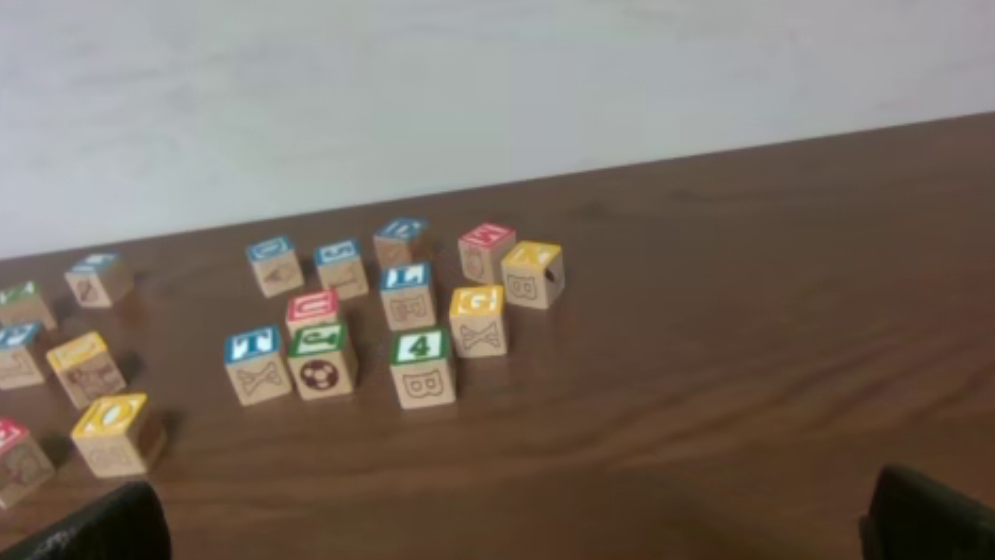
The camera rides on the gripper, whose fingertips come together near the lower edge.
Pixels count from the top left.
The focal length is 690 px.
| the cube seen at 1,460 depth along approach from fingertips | 0.20 m |
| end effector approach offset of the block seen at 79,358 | 0.28 m |
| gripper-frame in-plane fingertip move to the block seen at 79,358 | 0.25 m to the left / 0.14 m down |
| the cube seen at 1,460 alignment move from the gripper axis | 0.25 m to the left / 0.15 m down |
